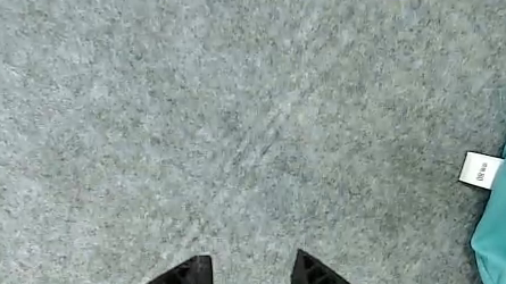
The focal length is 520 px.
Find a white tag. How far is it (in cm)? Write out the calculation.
Position in the image: (480, 170)
Opposite edges: (475, 185), (485, 155)
Size in pixels = √((485 − 475)² + (185 − 155)²) = 32 px
Real size ≈ 1.4 cm
Distance from the camera = focal length × real size / size in pixels = 520 × 1.4 / 32 = 22.8 cm
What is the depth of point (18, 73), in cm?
22.7
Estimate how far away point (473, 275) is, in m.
0.25
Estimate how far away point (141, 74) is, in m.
0.23
